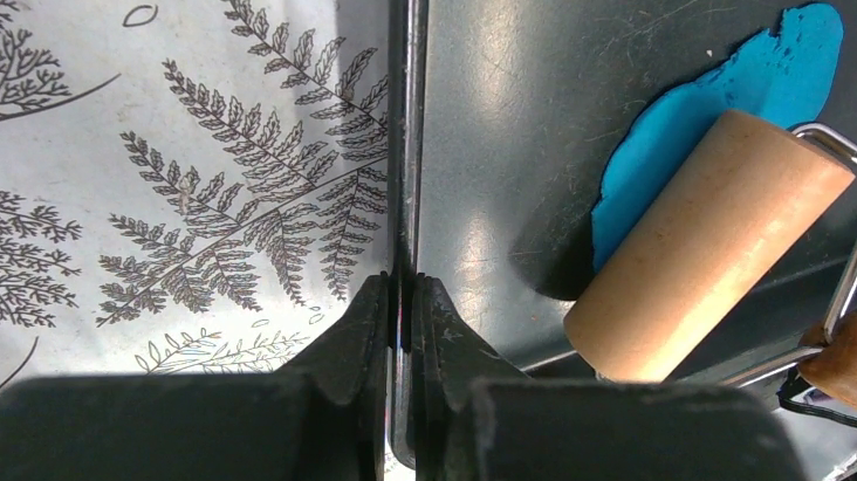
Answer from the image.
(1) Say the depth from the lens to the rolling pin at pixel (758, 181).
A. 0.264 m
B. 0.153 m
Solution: B
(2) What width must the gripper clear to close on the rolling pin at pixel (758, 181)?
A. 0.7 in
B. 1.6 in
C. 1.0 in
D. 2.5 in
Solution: B
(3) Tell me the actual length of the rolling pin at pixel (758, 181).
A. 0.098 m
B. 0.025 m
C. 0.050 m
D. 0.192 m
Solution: A
